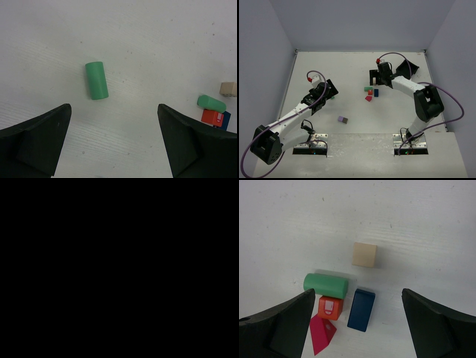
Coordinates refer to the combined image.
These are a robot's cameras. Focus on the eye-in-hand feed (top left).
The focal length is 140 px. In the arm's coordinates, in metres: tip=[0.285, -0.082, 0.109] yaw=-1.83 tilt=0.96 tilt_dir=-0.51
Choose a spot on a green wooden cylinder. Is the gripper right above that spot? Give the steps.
Green wooden cylinder: pixel (96, 81)
Going straight down, the gripper lands at: (94, 108)
Gap right in the picture ≈ -0.001 m
Gap up in the picture ≈ 0.045 m
Picture right, in the arm's axes = (cos(yaw), sin(yaw)) = (cos(-1.83), sin(-1.83)) = (-0.256, -0.967)
Picture up, in the arm's axes = (-sin(yaw), cos(yaw)) = (0.967, -0.256)
Move = gap right · picture right + gap up · picture up = -0.001 · (-0.256, -0.967) + 0.045 · (0.967, -0.256) = (0.044, -0.011) m
Goal = tip + move = (0.285, -0.082) + (0.044, -0.011) = (0.329, -0.093) m
Length of the move = √(0.044² + (-0.011)²) = 0.045 m
Lined up (within 0.02 m)? 0.045 ≥ 0.02, so no
